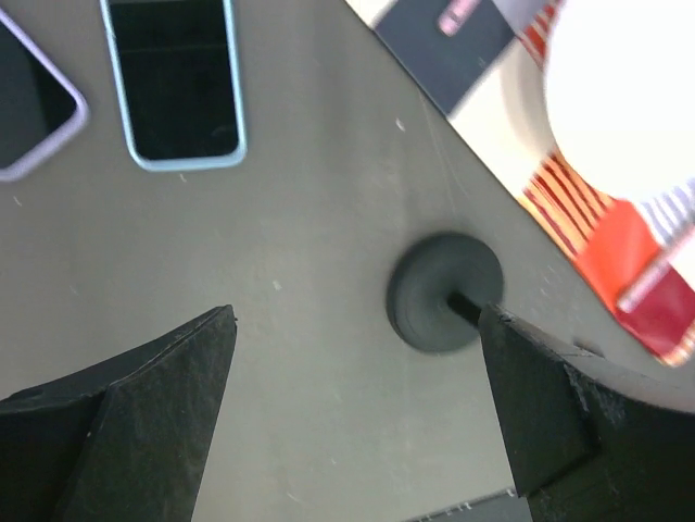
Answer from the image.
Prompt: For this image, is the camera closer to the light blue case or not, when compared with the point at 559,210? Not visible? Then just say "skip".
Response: yes

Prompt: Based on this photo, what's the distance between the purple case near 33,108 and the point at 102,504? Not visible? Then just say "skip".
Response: 27.2 cm

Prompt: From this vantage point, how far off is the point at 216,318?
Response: 13.1 cm

